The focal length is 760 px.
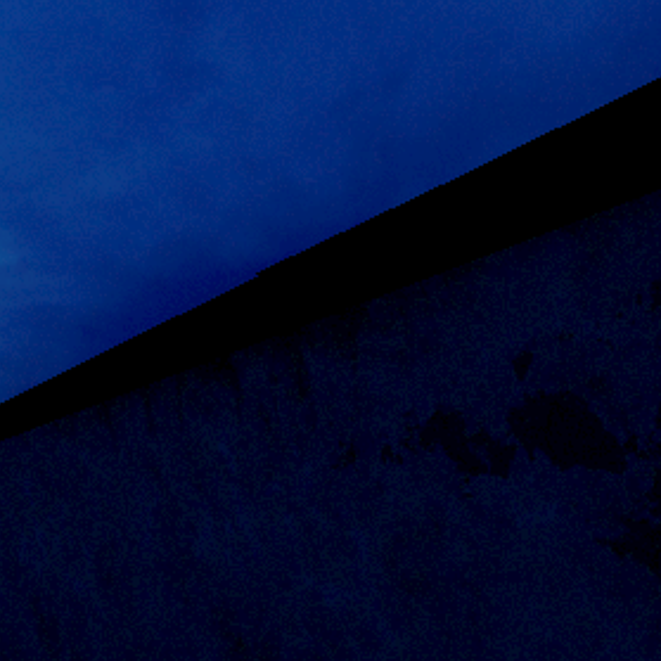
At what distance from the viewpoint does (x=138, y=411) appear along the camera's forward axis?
14.0ft

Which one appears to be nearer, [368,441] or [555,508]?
[555,508]

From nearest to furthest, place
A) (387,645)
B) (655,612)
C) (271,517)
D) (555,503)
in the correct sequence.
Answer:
1. (655,612)
2. (555,503)
3. (387,645)
4. (271,517)

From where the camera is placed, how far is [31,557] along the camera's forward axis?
5460 mm

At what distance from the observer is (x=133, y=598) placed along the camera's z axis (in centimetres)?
446

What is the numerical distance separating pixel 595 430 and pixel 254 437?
158 centimetres

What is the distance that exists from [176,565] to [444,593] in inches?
70.2

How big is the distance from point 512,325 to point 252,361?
1299 mm

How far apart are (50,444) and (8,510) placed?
3.65 feet

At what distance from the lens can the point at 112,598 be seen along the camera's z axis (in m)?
4.65

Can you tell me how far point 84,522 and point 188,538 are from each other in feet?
3.95

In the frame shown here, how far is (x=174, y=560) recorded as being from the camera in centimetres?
413

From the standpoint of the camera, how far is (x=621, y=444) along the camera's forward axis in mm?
2496

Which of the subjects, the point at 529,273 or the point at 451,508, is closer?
the point at 529,273

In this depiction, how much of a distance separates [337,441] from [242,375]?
2.10ft

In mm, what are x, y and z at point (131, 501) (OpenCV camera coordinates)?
(-1204, 1045, 4396)

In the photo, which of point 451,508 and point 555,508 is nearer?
point 555,508

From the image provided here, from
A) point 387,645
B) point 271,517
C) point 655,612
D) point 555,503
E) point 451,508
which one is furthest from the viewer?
point 271,517

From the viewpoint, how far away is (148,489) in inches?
168

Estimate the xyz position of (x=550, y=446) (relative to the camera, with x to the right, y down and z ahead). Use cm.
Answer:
(69, 40, 264)

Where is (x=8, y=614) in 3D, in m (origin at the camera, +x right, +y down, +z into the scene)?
(-2.75, 2.46, 5.90)

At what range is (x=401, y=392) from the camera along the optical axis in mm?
3023

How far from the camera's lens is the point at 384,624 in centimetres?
313
